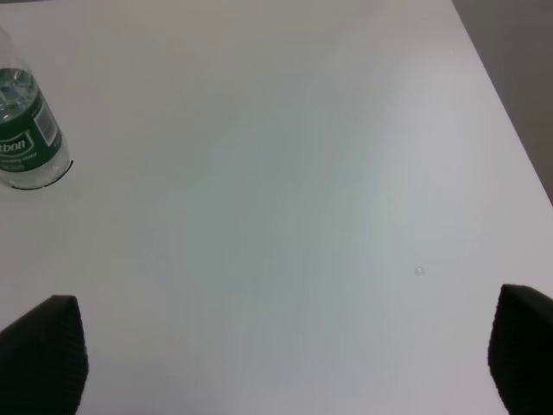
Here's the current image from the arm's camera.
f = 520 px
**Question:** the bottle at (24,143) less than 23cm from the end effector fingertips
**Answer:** no

